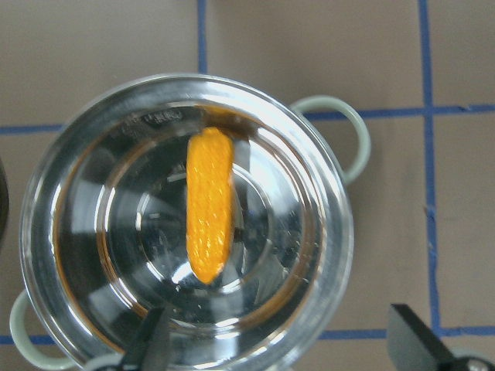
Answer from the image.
Input: How do I get my jaws over to the pot at [46, 231]? Need all three directions.
Output: 18.5cm to the left; 0.2cm up; 14.6cm forward.
Input: What's the distance between the gripper's fingertips and the corn at [210, 212]?
Output: 18.7cm.
